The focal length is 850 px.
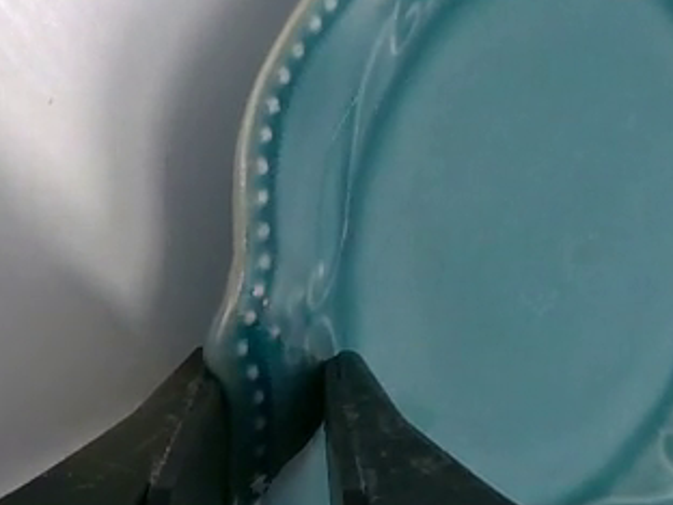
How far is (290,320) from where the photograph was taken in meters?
0.132

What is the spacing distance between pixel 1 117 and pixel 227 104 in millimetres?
35

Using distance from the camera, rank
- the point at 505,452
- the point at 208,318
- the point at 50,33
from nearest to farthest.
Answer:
the point at 50,33 < the point at 208,318 < the point at 505,452

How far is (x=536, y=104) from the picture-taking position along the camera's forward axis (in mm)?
172

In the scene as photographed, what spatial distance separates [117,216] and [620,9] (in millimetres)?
117

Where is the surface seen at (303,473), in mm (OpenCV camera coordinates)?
(-5, 36, 136)

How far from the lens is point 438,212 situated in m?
0.160

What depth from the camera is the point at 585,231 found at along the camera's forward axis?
0.186 metres

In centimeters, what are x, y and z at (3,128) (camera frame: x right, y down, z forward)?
(-4.5, -1.7, 11.3)

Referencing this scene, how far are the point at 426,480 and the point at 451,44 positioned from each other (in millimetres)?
93

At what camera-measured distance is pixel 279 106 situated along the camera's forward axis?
0.125 metres

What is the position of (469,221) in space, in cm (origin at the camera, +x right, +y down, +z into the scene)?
(2.6, -0.6, 16.6)

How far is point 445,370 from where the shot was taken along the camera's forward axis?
16.7 centimetres

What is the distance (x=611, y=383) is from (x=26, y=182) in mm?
142

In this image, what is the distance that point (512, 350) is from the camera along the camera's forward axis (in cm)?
17.8

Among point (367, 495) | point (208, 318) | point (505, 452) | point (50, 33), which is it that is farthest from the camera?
point (505, 452)

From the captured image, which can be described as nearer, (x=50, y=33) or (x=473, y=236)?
(x=50, y=33)

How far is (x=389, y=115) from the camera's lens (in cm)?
14.9

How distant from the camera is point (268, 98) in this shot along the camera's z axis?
124mm

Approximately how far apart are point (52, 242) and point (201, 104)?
0.103ft

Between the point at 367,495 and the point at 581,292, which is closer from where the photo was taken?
the point at 367,495

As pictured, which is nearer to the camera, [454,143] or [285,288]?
[285,288]
